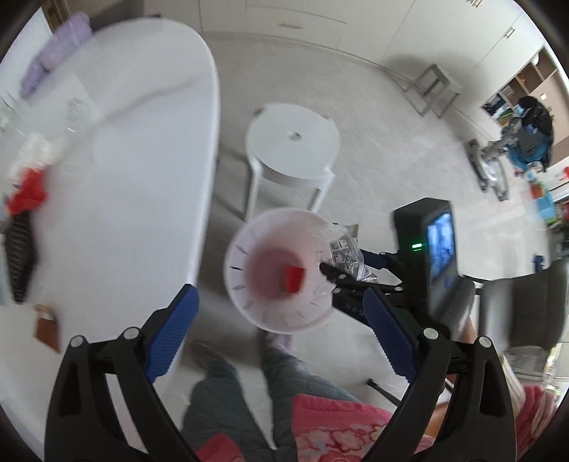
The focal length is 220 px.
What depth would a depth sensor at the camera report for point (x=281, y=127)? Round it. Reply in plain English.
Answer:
Point (x=281, y=127) sits about 0.63 m away.
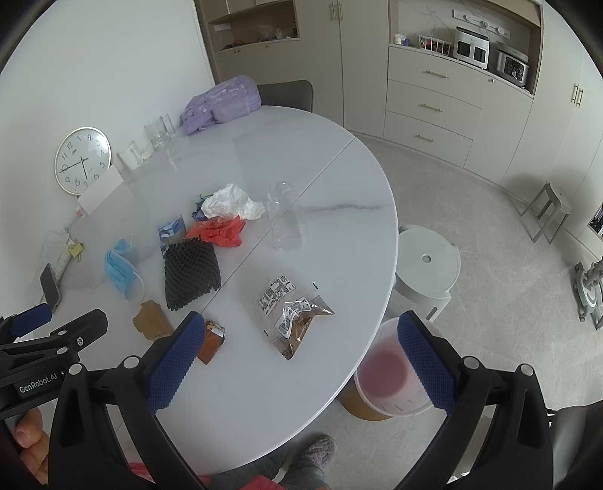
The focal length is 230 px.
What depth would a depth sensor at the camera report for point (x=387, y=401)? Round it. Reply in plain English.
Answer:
Point (x=387, y=401) sits about 0.53 m away.
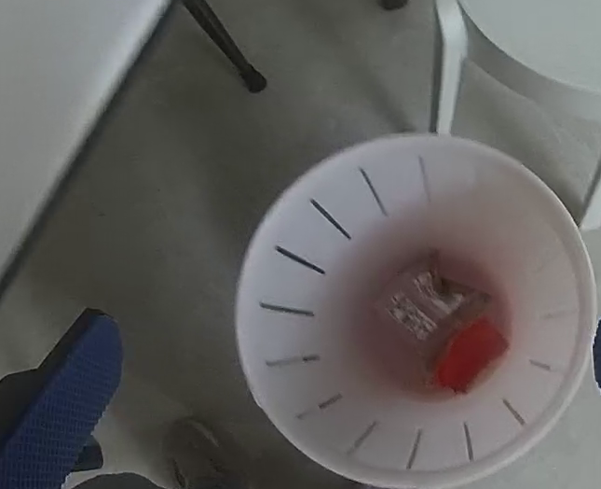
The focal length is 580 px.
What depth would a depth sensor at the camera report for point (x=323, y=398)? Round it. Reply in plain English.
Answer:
Point (x=323, y=398) sits about 0.49 m away.
